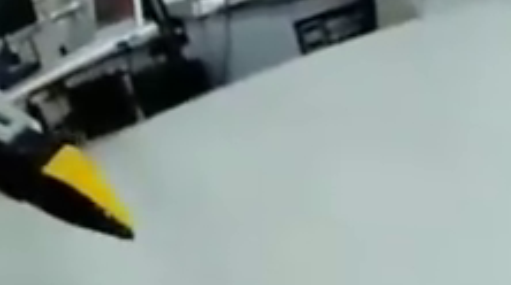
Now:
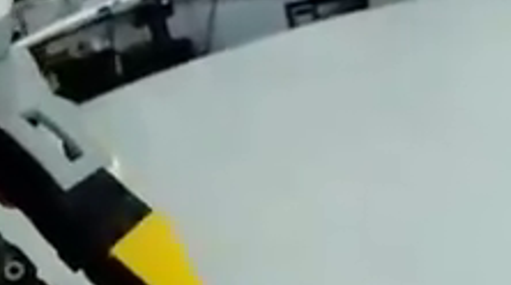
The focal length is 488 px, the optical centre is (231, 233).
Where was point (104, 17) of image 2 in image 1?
[122, 51]
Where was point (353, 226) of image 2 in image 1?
[379, 264]
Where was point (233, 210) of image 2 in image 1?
[267, 250]
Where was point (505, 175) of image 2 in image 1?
out of view
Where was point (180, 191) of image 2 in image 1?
[215, 232]
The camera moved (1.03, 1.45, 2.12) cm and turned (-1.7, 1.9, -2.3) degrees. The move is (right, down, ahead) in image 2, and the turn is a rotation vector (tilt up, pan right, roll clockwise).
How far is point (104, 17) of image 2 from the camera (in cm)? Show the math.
In image 1: (122, 51)
Lens distortion: too large to triangulate
Depth by eye ≈ 64.9 cm
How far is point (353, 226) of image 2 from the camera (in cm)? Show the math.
In image 1: (379, 264)
Lens distortion: small
Without the rotation = (379, 264) rotated by (1.7, -1.9, 2.3) degrees = (360, 255)
Shift in y = 255 - 226 = 29 px
Pixels from centre = 255 - 233 = 22 px
Depth = (focal length × move down - pixels from centre × move ahead) / shift = (488 × 1.45 - 22 × 2.12) / 29 = (707.6 - 46.64) / 29 = 660.96 / 29 = 22.8 cm
